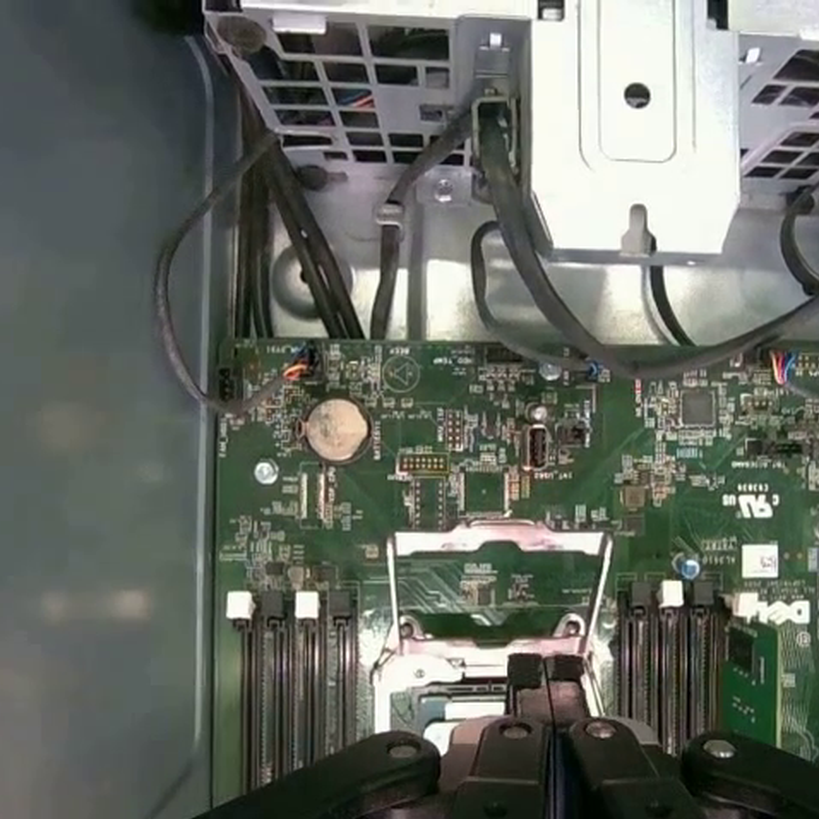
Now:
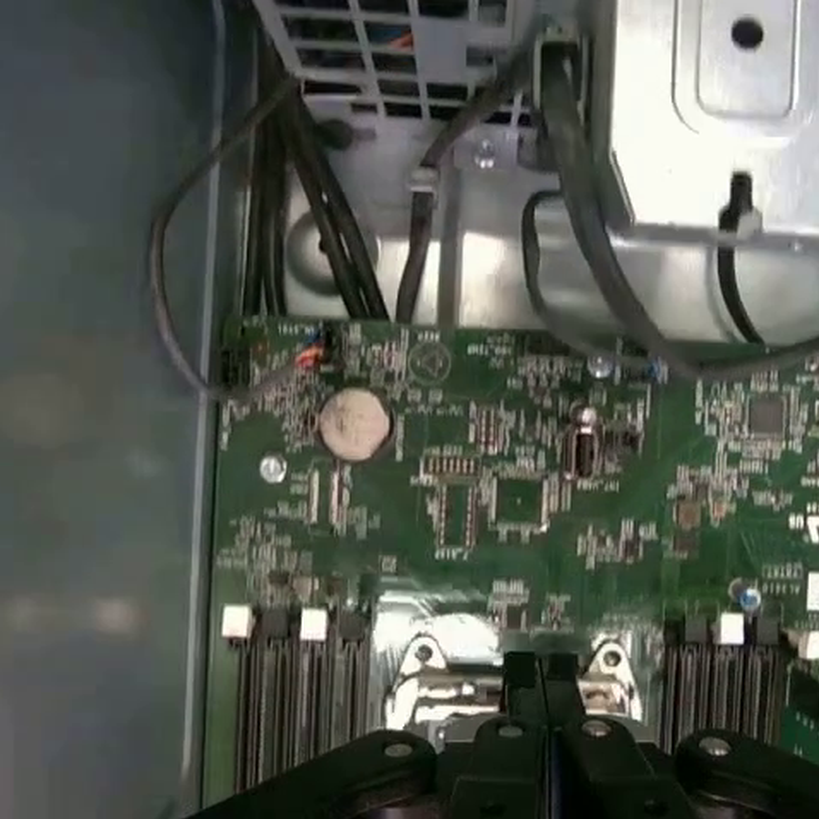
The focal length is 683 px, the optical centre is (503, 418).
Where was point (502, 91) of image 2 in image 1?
[452, 140]
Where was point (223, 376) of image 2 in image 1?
[220, 391]
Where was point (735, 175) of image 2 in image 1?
[633, 207]
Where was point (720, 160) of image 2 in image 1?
[620, 195]
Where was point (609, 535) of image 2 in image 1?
[564, 519]
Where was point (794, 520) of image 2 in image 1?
[727, 498]
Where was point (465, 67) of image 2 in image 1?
[419, 120]
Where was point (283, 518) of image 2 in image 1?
[277, 515]
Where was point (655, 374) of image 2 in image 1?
[596, 375]
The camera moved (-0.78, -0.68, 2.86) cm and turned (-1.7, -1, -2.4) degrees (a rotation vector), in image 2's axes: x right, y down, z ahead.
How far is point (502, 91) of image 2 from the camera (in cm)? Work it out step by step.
Same point in image 1: (452, 140)
Lens distortion: small
With the camera's turn undone = (452, 140) rotated by (1.7, 1, 2.4) degrees = (476, 115)
Disparity in x = 476 - 502 = -26 px
Pixels from centre = 476 - 503 = -27 px
Depth = (focal length · move right - pixels from centre · move ahead) / disparity = (683 · (-0.78) - (-27) · 2.86) / (-26) = (-532.74 - (-77.22)) / (-26) = -455.52 / (-26) = 17.5 cm
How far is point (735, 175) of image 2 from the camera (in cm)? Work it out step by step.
Same point in image 1: (633, 207)
Lens distortion: small
With the camera's turn undone = (633, 207) rotated by (1.7, 1, 2.4) degrees = (656, 190)
Disparity in x = 656 - 735 = -79 px
Pixels from centre = 656 - 503 = 153 px
Depth = (focal length · move right - pixels from centre · move ahead) / disparity = (683 · (-0.78) - 153 · 2.86) / (-79) = (-532.74 - 437.58) / (-79) = -970.32 / (-79) = 12.3 cm
